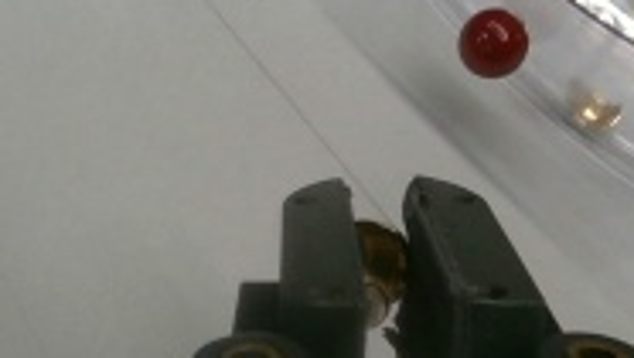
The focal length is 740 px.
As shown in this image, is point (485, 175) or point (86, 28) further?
point (86, 28)

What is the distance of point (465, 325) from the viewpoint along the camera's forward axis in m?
0.076

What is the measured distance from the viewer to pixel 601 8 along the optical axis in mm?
226

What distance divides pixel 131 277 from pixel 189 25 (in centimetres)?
8.3

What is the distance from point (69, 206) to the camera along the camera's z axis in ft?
0.663

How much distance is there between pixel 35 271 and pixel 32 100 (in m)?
0.055

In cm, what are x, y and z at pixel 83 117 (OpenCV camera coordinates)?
(-6.8, -1.8, 21.6)

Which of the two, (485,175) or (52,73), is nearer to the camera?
(485,175)

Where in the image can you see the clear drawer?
(615, 32)

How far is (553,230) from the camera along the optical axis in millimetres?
193

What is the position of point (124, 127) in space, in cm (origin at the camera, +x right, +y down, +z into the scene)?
(-5.5, -1.5, 21.3)

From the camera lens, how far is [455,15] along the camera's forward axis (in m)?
0.228

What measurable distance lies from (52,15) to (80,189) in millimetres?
65

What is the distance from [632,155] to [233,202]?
0.109 metres

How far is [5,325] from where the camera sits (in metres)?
0.187

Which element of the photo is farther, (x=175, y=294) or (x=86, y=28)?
(x=86, y=28)

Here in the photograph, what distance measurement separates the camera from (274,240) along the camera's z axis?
0.195m

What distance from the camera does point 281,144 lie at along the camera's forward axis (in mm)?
209
